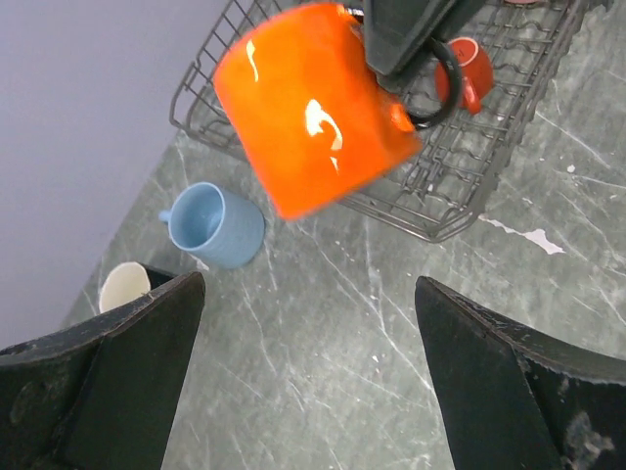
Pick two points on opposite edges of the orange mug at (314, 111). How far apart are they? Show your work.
Physical size ~ 8.3 cm
Endpoints: (265, 22), (356, 188)
Size in pixels = sqrt((356 - 265)**2 + (188 - 22)**2) = 189 px
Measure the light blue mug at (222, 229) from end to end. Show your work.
Physical size ~ 12.5 cm
Endpoints: (174, 203), (258, 248)
Size in pixels = sqrt((258 - 174)**2 + (248 - 203)**2) = 95 px
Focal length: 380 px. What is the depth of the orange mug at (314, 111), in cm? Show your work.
Depth = focal length * physical size / size in pixels = 380 * 8.3 / 189 = 16.7 cm
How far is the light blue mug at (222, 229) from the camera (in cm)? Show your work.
Depth = focal length * physical size / size in pixels = 380 * 12.5 / 95 = 50.0 cm
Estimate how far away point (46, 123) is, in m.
0.509
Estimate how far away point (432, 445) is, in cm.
37.8
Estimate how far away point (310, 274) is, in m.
0.486
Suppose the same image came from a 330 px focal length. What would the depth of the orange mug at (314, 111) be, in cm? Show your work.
Depth = focal length * physical size / size in pixels = 330 * 8.3 / 189 = 14.5 cm
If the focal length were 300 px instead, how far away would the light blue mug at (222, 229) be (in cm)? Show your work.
Depth = focal length * physical size / size in pixels = 300 * 12.5 / 95 = 39.5 cm
